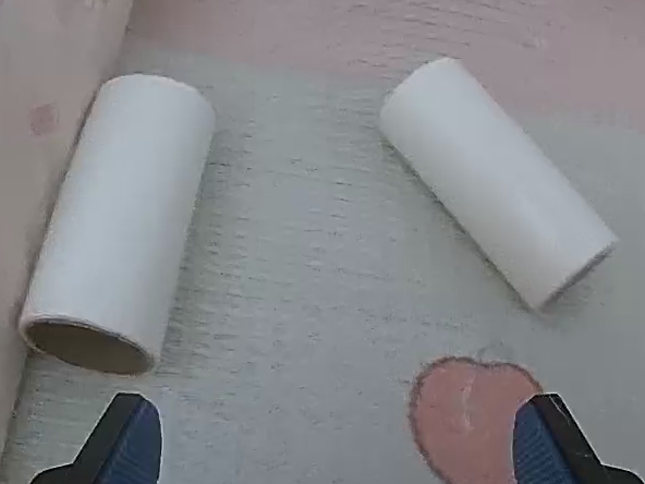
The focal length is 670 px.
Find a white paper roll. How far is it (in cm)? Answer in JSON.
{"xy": [490, 174], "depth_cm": 25.6}
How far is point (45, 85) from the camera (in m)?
0.203
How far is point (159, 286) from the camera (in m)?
0.207
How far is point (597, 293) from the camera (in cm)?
28.3
